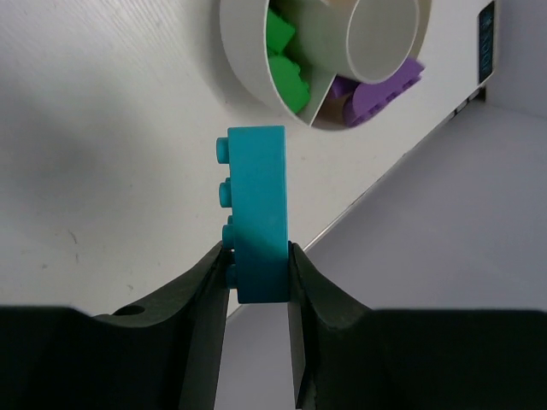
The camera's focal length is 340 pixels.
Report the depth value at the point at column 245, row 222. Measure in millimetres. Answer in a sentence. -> From the lens, the point at column 245, row 222 is about 125 millimeters away.
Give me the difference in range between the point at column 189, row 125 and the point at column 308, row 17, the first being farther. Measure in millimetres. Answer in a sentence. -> From the viewpoint, the point at column 189, row 125 is farther than the point at column 308, row 17 by approximately 83 millimeters.
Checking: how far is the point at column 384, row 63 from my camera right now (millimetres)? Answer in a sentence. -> In camera coordinates, the point at column 384, row 63 has a depth of 235 millimeters.
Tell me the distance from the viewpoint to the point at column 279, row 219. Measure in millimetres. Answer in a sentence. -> The distance from the camera to the point at column 279, row 219 is 125 millimeters.
